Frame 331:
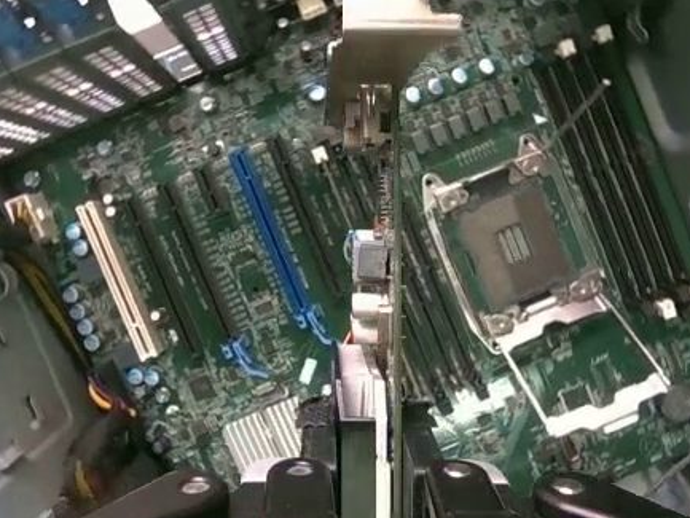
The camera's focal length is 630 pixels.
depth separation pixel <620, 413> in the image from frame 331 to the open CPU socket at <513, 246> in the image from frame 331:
0.045 m
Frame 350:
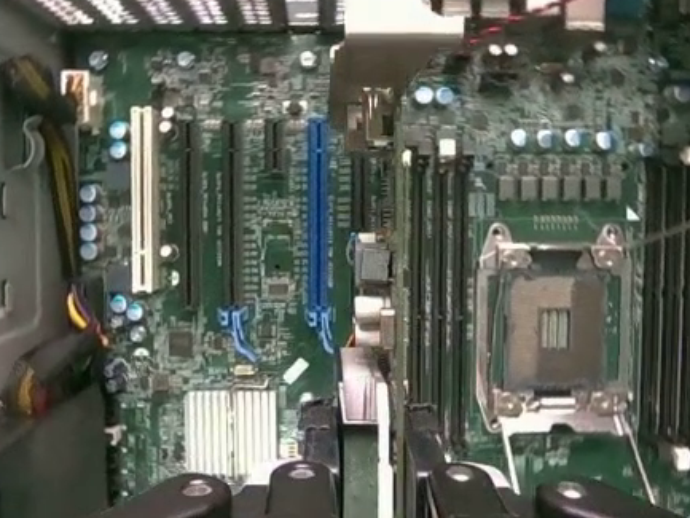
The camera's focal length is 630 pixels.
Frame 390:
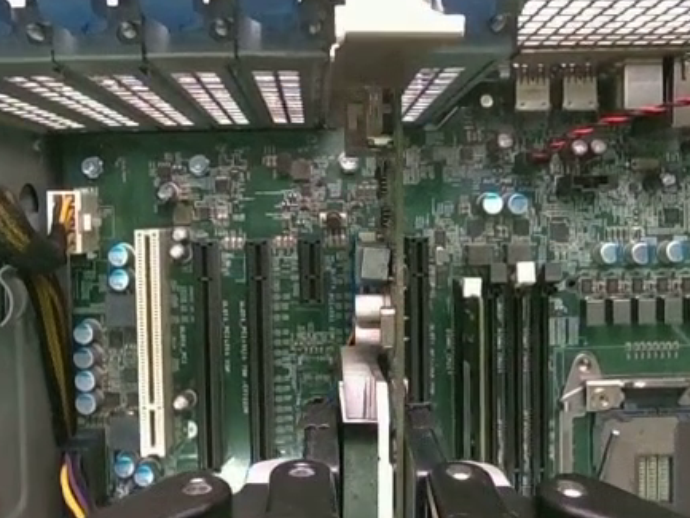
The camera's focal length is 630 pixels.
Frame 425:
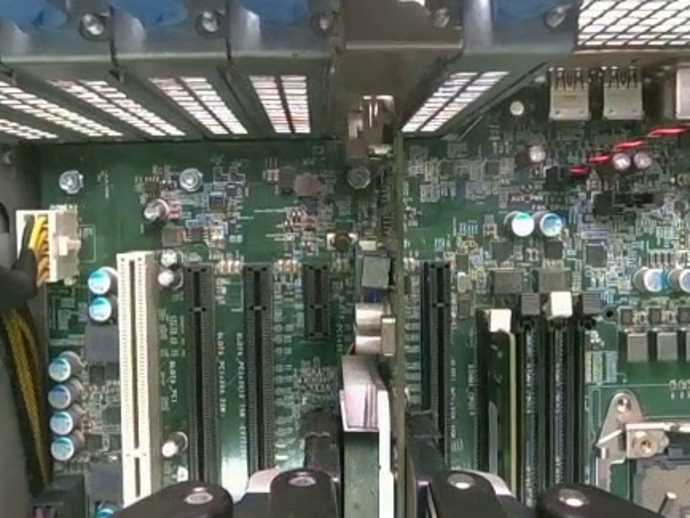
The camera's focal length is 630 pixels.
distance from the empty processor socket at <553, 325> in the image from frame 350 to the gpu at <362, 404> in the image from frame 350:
0.194 m
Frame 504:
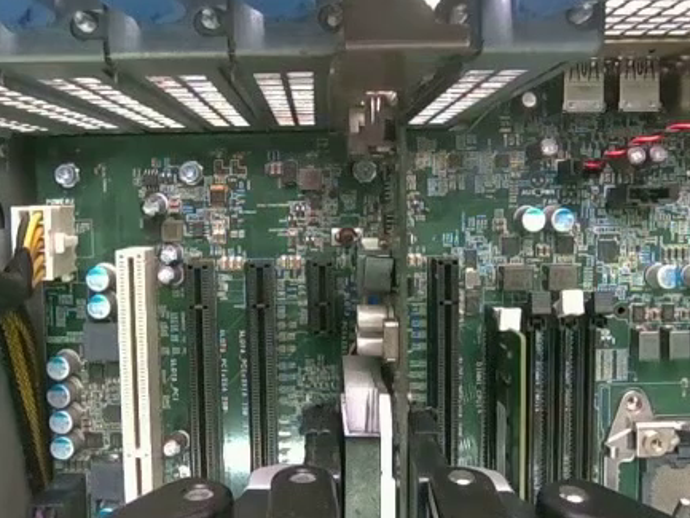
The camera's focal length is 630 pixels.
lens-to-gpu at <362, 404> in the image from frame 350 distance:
0.143 m
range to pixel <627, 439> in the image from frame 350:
0.313 m
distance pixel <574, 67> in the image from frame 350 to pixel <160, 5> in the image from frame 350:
0.195 m
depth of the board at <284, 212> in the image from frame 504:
0.211 m
